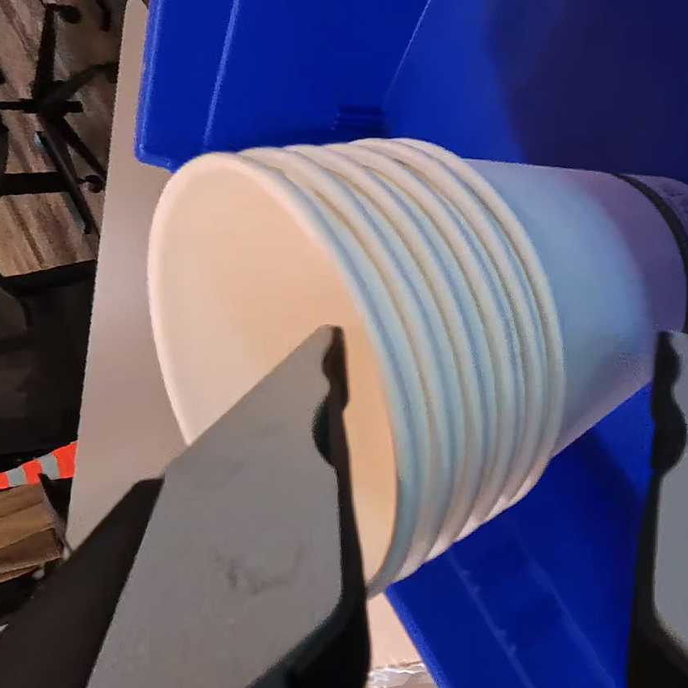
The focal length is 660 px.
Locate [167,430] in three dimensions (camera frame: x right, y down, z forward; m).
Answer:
(-0.160, 0.089, 0.699)

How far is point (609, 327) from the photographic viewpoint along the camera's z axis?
13.6 centimetres

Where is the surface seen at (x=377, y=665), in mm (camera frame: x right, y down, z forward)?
(27, 228, 454)

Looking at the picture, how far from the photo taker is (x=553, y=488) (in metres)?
0.248

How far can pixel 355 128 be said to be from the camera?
318 mm

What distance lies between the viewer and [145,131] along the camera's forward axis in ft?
0.935

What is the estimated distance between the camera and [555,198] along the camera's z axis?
14.2 centimetres

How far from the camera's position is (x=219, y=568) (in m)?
0.081

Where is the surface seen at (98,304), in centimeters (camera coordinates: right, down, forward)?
(-23.7, -3.6, 76.4)

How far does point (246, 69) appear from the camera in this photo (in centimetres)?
27.5

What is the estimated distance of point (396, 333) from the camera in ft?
0.358

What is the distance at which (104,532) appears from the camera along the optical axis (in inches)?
3.55
